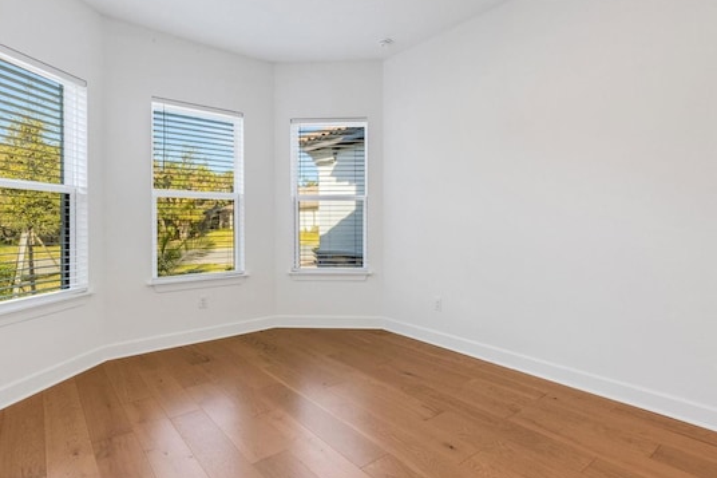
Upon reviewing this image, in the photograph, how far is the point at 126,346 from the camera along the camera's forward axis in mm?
3474

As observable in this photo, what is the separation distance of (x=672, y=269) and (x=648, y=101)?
102cm

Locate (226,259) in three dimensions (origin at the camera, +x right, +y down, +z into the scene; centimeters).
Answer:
(-132, 19, 404)

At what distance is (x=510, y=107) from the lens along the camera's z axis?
2.99 m

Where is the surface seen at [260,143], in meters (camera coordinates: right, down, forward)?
(-1.01, -0.99, 4.09)

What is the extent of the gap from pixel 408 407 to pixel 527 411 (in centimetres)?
72

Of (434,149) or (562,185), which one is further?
(434,149)

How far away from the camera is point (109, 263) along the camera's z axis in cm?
337

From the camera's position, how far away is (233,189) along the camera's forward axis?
402cm

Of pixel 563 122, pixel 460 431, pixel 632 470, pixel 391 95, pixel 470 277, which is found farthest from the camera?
pixel 391 95

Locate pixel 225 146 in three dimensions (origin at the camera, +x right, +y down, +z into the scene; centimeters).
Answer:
(-133, -94, 397)

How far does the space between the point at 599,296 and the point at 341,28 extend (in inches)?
115

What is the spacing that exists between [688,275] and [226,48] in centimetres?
409

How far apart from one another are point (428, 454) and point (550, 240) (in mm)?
1690

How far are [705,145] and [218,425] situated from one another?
3125 millimetres

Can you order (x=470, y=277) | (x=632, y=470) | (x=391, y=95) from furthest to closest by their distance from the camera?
1. (x=391, y=95)
2. (x=470, y=277)
3. (x=632, y=470)

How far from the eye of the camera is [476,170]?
325 cm

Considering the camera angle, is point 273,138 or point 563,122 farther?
point 273,138

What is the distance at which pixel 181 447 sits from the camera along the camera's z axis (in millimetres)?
2076

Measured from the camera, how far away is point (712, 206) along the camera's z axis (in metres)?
2.07

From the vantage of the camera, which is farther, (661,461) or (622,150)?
(622,150)

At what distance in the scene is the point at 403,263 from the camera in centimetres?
395

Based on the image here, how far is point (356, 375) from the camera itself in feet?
9.71
